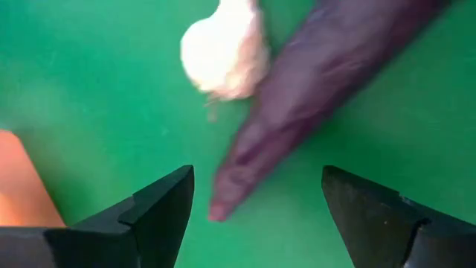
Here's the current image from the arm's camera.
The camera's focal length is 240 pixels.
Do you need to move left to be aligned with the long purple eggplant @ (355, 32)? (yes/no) no
